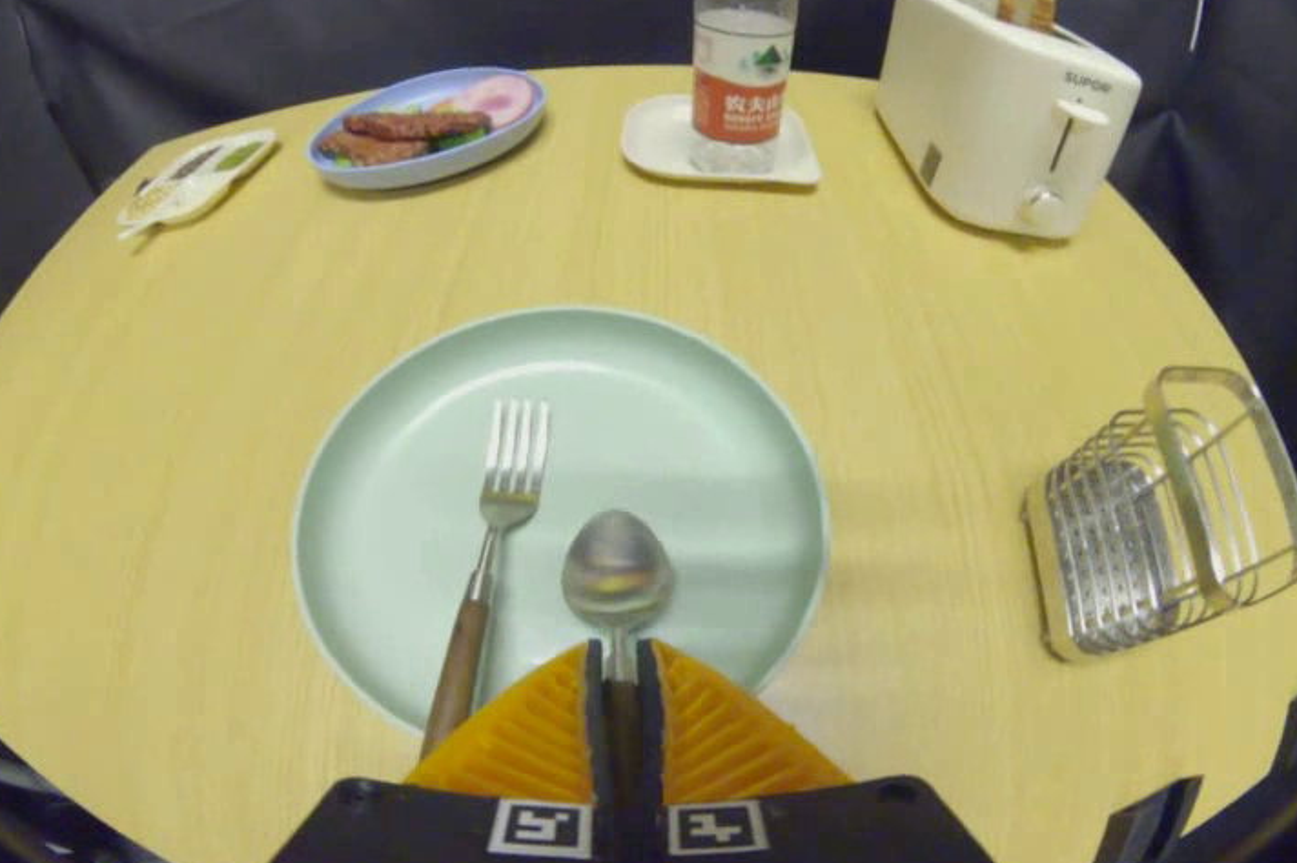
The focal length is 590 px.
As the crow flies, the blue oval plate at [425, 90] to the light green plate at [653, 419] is 46.7 cm.
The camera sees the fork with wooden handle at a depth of 25.2 cm.
